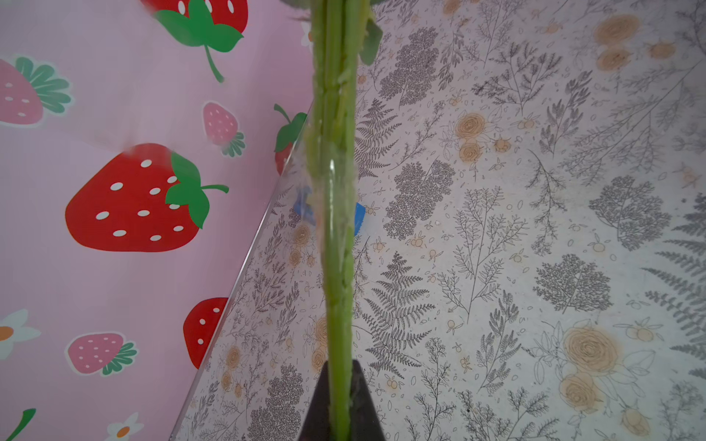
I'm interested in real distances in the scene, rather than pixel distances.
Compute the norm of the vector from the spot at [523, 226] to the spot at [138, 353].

That's roughly 59.1 centimetres.

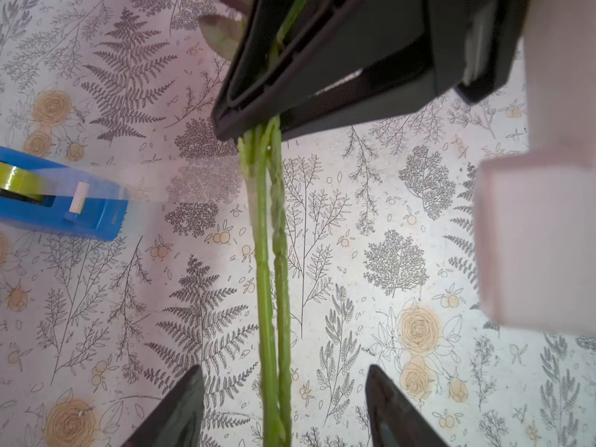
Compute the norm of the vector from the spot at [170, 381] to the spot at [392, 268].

That's roughly 21.9 centimetres.

